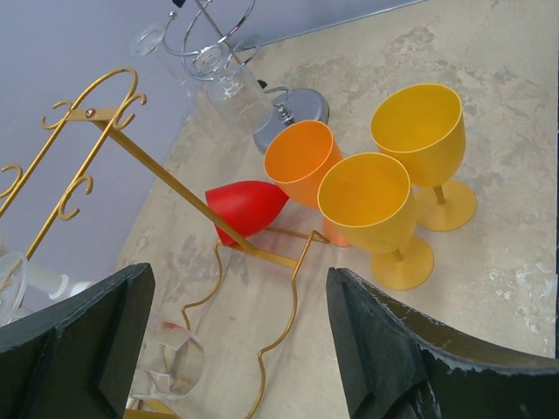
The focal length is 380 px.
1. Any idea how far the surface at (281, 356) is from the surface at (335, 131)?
365 millimeters
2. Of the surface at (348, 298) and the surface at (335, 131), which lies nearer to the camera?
the surface at (348, 298)
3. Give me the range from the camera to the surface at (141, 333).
132 millimeters
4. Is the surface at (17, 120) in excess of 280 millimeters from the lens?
yes
